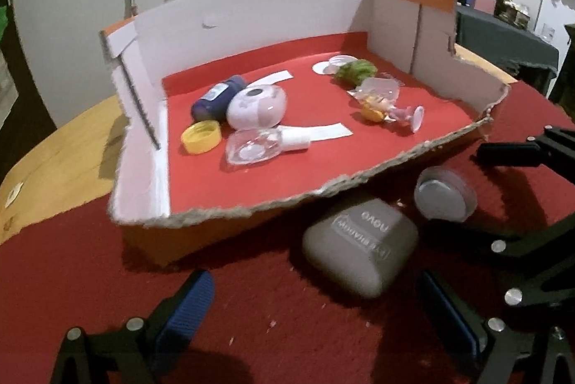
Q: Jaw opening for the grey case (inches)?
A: Roughly 1.7 in.
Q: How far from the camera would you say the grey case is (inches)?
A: Roughly 4.4 in.
